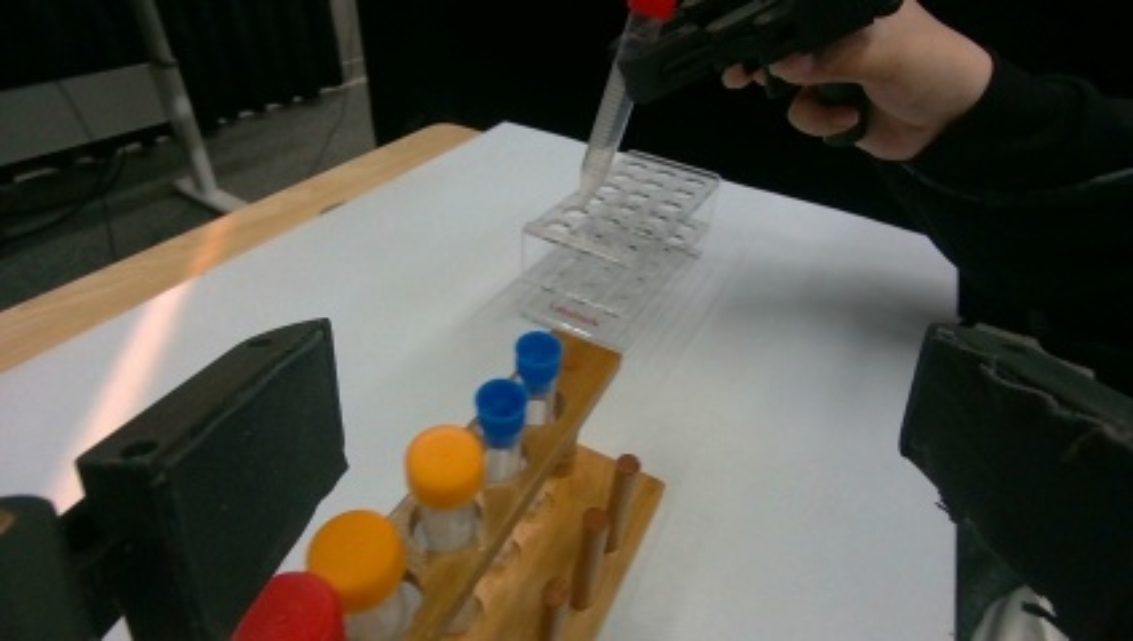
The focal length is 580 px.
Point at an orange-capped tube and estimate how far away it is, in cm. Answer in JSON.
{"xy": [447, 450], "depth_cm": 15.6}
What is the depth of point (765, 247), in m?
0.507
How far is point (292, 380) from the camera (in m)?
0.076
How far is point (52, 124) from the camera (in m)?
1.380
